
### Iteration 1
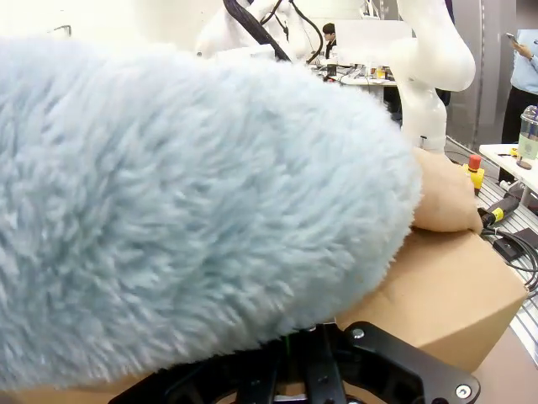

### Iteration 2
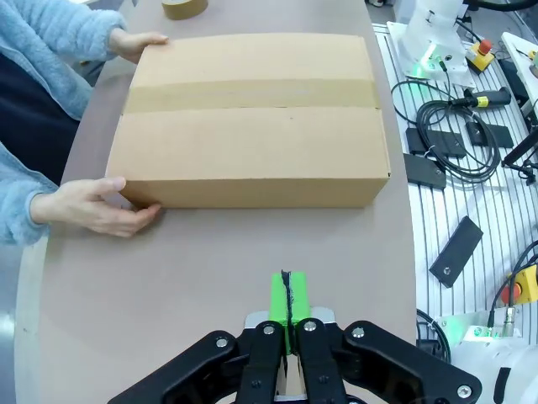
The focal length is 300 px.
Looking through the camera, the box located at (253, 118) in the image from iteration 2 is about 372 mm away.
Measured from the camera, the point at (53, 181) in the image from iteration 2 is 522 mm away.
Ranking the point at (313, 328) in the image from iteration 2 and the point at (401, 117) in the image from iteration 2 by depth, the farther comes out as the point at (401, 117) in the image from iteration 2.
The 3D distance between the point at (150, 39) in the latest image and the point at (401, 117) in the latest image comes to 563 mm.
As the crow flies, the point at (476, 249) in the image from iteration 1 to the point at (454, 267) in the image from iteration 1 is 30 mm.
